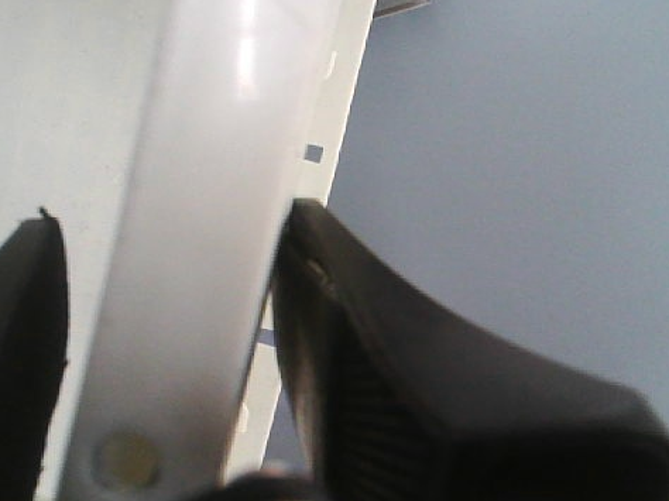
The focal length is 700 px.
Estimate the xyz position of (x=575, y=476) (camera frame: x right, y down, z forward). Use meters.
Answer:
(0.020, 0.019, 0.059)

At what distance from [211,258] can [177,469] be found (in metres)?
0.025

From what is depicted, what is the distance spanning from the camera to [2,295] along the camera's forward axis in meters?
0.089

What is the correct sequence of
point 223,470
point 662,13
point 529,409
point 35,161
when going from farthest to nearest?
1. point 662,13
2. point 35,161
3. point 223,470
4. point 529,409

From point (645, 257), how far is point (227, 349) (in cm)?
97.4

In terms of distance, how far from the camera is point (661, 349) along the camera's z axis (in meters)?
0.963

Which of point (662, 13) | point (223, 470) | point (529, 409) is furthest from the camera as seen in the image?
point (662, 13)

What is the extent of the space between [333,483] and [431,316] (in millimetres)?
27

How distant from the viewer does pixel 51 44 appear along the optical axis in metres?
0.284

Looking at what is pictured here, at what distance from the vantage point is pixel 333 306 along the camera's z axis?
88 mm

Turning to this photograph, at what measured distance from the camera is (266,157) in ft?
0.291

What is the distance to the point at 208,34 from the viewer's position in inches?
3.31

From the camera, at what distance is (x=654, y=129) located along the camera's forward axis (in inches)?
38.28

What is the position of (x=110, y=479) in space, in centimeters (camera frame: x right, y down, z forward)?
(-2.5, 2.6, 7.9)

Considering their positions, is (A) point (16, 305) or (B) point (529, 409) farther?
(A) point (16, 305)

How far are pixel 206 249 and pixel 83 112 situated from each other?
0.225m

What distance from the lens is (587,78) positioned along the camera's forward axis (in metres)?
0.958

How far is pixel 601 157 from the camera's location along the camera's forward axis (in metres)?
0.967

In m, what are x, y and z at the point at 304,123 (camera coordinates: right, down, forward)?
(-0.004, -0.017, 0.091)

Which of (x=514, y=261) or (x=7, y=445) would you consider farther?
(x=514, y=261)

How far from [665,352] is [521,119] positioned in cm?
37.0

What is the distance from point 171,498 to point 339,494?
0.022 meters

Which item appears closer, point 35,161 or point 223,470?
point 223,470
